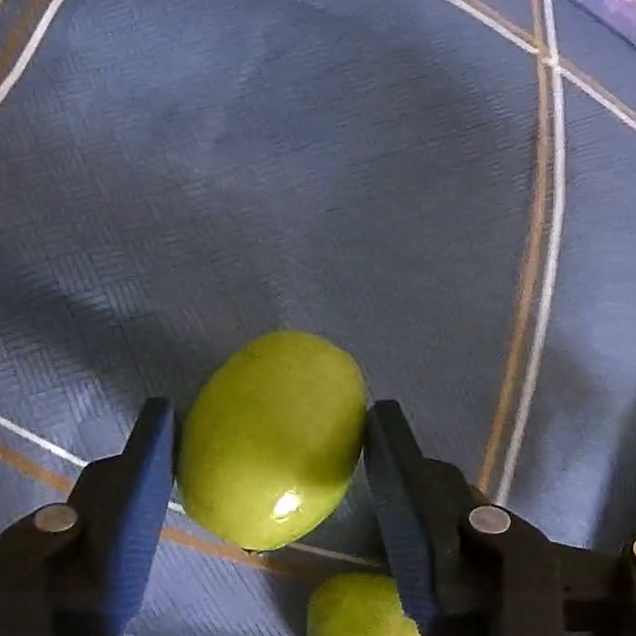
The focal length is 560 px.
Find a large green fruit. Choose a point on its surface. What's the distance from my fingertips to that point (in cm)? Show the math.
Where the fingertips would meet: pixel (262, 408), depth: about 13.1 cm
Large green fruit: pixel (273, 431), depth: about 10.4 cm
Forward = object depth - fingertip depth = 10.4 - 13.1 = -2.7 cm
Right of the fingertips: about 0.2 cm
Down from the fingertips: about -0.3 cm
Total distance = sqrt(forward^2 + right^2 + down^2) = sqrt((-2.7)^2 + 0.2^2 + (-0.3)^2) = 2.7 cm
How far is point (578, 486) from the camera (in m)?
0.174
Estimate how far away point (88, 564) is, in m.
0.067
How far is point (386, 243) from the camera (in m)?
0.176
